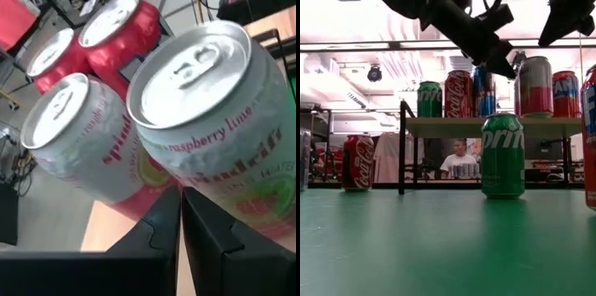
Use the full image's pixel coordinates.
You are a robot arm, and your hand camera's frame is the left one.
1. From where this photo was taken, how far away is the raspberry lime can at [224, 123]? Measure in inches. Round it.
Maybe 4 in.
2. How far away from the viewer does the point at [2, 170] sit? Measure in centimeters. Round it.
Its depth is about 281 cm.
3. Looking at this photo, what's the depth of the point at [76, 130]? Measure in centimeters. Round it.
Around 14 cm.
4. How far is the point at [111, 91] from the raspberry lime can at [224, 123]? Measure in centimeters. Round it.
~8 cm
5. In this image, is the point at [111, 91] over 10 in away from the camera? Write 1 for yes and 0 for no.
0
